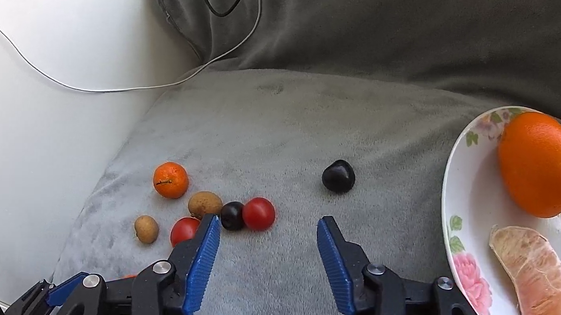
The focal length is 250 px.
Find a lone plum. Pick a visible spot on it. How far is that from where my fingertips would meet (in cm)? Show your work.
Where the fingertips would meet: pixel (267, 226), depth ≈ 12.9 cm
Lone plum: pixel (338, 175), depth ≈ 17.4 cm
Forward = object depth − fingertip depth = 17.4 − 12.9 = 4.5 cm
Right of the fingertips ≈ 5.2 cm
Down from the fingertips ≈ -2.4 cm
Total distance = √(forward² + right² + down²) = √(4.5² + 5.2² + (-2.4)²) = 7.3 cm
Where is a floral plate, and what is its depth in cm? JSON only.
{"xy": [464, 226], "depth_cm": 11.0}
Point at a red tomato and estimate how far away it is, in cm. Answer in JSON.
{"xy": [259, 213], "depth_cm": 17.9}
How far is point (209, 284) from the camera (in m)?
0.174
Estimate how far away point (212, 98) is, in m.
0.322
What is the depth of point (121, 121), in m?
0.350
